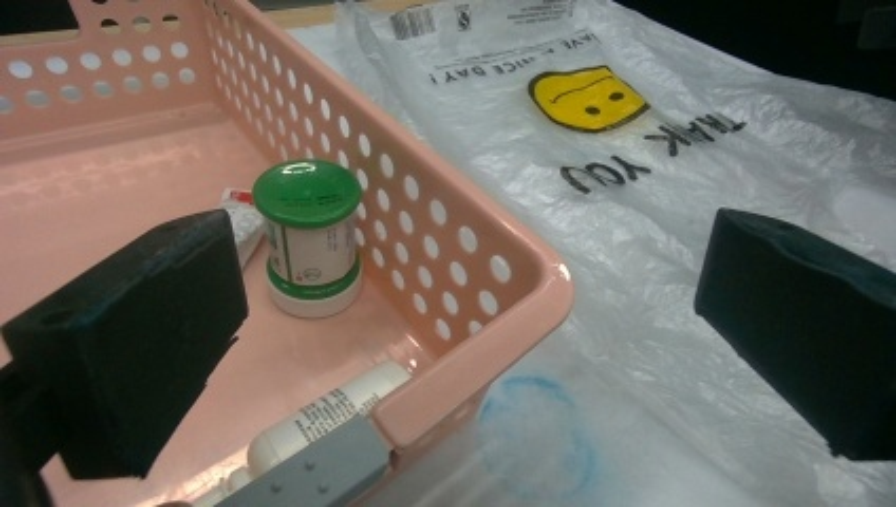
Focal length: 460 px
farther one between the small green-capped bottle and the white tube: The small green-capped bottle
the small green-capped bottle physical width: 3.2 centimetres
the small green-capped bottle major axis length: 6.5 centimetres
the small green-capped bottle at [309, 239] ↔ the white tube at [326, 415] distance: 6.3 centimetres
